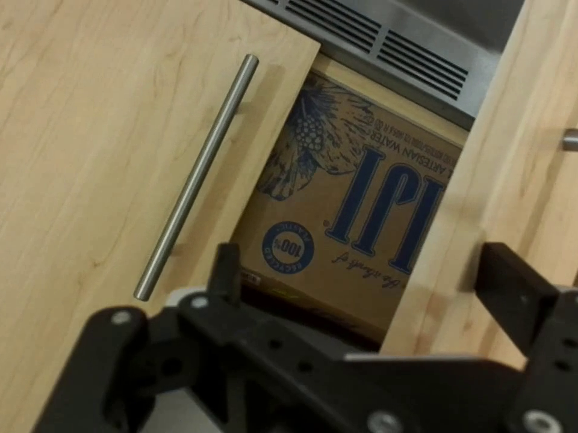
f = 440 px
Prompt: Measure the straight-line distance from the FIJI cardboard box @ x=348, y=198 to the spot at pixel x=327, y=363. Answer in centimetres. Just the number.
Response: 31.3

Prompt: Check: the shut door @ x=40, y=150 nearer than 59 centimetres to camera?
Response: Yep.

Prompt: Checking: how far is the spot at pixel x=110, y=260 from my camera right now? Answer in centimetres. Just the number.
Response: 32.5

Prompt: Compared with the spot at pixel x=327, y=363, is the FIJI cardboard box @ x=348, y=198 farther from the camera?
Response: Yep.

